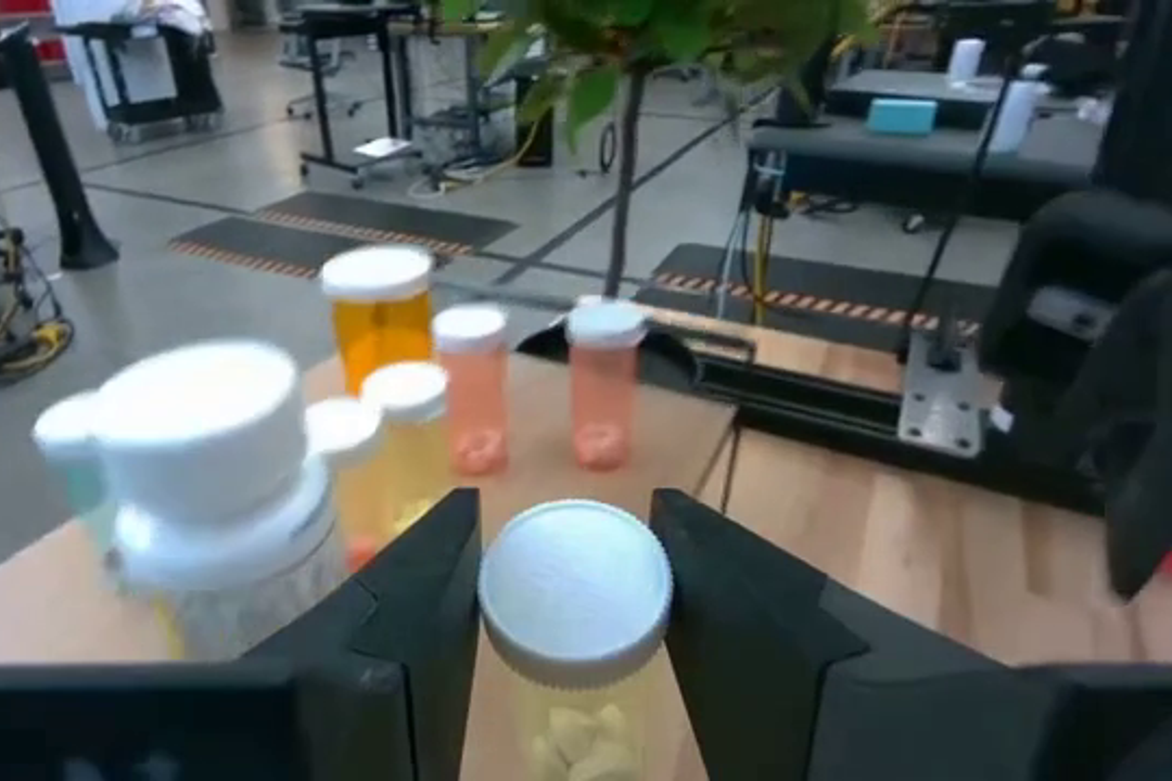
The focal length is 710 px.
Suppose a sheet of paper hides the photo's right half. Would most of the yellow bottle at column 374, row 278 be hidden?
no
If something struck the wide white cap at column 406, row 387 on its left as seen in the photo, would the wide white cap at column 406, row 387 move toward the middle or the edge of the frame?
the middle
